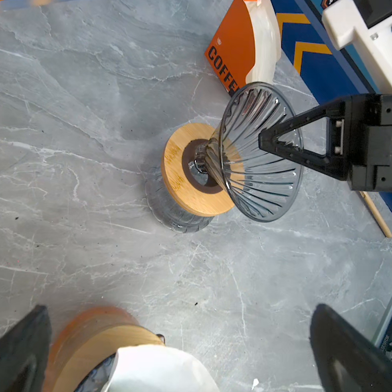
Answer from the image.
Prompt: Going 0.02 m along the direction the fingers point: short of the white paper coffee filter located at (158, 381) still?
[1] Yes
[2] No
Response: 1

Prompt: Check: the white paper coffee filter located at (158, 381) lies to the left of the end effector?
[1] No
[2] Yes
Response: 2

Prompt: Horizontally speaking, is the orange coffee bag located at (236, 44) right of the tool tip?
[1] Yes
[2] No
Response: 1

